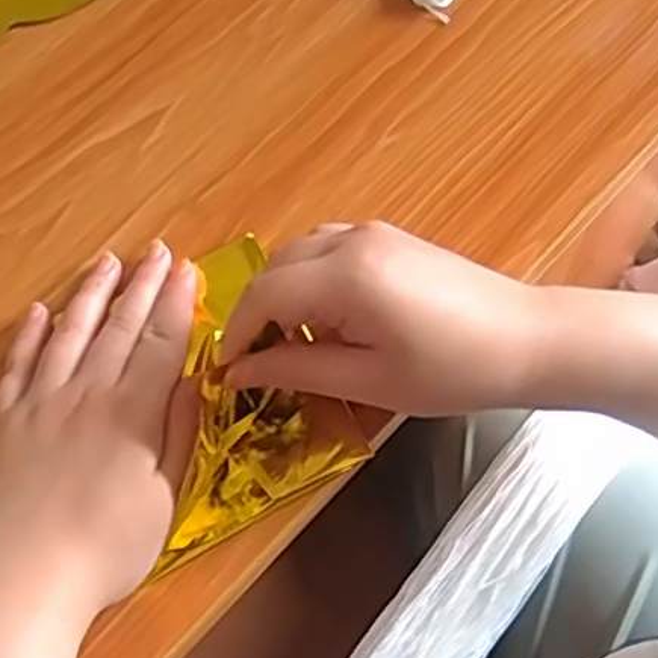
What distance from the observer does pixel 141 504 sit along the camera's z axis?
0.342 metres

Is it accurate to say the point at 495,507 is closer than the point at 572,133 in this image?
No

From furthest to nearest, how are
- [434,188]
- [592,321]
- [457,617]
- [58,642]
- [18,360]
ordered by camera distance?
[457,617]
[434,188]
[18,360]
[592,321]
[58,642]

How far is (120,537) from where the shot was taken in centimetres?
33.4

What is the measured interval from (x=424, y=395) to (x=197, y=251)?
14.4 cm

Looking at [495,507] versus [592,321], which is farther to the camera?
[495,507]

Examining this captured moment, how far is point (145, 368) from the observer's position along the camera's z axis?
1.240 feet

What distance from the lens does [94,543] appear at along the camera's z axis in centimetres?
32.9

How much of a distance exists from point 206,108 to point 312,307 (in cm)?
17.4

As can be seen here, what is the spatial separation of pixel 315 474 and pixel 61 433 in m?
0.108

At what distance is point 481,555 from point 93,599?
0.934ft

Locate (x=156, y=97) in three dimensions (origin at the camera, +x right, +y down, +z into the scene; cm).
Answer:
(-9.0, -12.1, 46.1)

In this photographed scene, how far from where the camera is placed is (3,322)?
416mm

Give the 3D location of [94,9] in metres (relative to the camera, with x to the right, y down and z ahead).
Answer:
(-0.129, -0.176, 0.486)

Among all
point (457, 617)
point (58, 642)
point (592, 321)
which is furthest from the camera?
point (457, 617)

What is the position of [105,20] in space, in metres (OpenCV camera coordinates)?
(-0.122, -0.169, 0.484)

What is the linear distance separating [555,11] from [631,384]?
0.760ft

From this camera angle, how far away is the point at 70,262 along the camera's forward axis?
42.7cm

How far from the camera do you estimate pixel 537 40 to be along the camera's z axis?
18.40 inches

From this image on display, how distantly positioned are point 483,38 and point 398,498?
32.5 centimetres

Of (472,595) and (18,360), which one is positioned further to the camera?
(472,595)

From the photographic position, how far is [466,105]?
1.478 ft

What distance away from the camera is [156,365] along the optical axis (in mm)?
381
